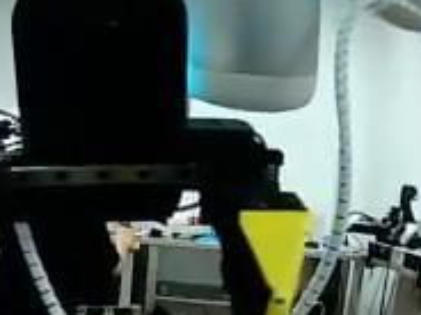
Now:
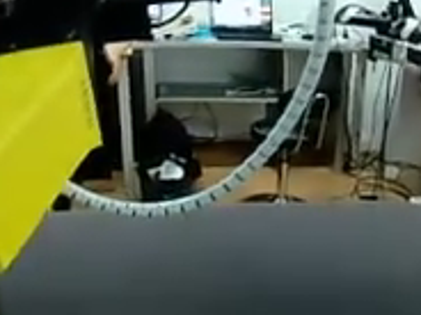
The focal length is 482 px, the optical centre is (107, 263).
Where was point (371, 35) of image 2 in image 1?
[371, 242]
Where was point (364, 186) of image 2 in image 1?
out of view
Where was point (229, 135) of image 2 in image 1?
out of view
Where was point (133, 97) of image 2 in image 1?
[135, 290]
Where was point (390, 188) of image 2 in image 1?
out of view
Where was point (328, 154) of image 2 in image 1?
out of view
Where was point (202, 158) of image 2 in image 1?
out of view
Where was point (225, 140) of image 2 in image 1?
out of view
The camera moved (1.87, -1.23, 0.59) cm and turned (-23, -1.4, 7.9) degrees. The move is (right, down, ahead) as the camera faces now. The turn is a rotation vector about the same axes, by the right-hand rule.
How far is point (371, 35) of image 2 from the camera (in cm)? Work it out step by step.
In image 1: (371, 242)
Lens distortion: too large to triangulate
Depth ≈ 196.2 cm
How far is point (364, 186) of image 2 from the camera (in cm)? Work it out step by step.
In image 1: out of view, so can't triangulate
Depth ≈ 226.0 cm
